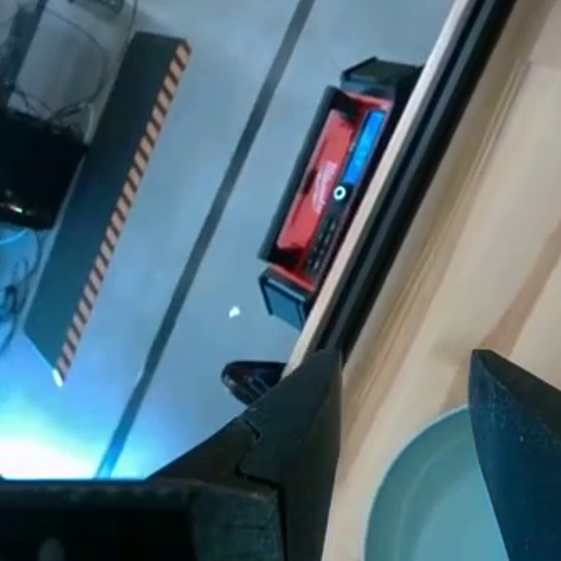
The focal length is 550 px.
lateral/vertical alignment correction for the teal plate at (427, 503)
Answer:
I'd say 2.6 cm to the right and 16.8 cm down.
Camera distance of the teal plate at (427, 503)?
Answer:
Estimated at 30.7 cm.
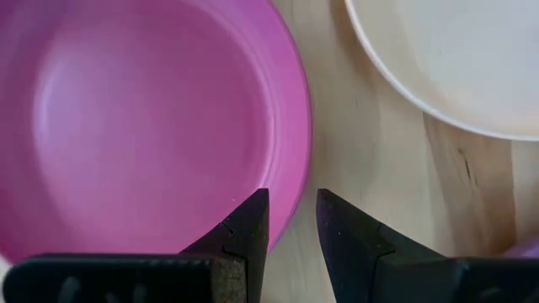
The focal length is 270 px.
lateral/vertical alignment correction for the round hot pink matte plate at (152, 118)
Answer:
I'd say 7.7 cm to the left and 2.2 cm up.
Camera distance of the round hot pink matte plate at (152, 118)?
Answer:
Estimated at 15.3 cm.
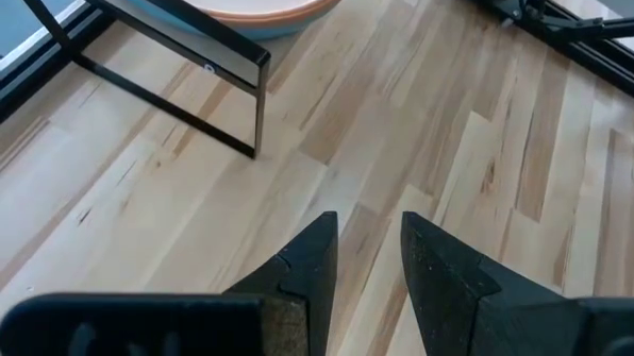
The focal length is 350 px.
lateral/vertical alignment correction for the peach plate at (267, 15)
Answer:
I'd say 5.5 cm to the left and 7.1 cm up.
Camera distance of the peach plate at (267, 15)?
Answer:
Estimated at 20.5 cm.
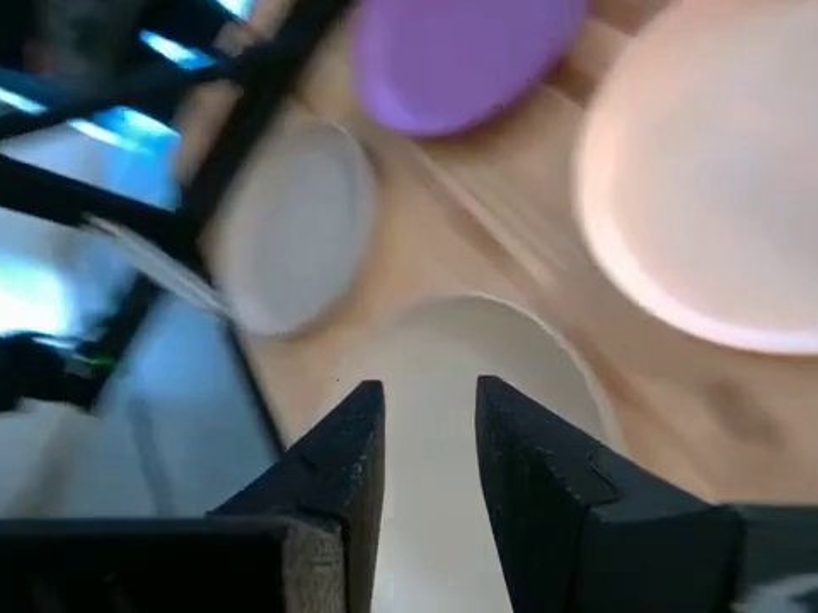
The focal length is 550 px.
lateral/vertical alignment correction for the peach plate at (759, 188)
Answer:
I'd say 16.3 cm to the right and 1.9 cm up.
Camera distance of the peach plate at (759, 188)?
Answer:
Estimated at 25.0 cm.
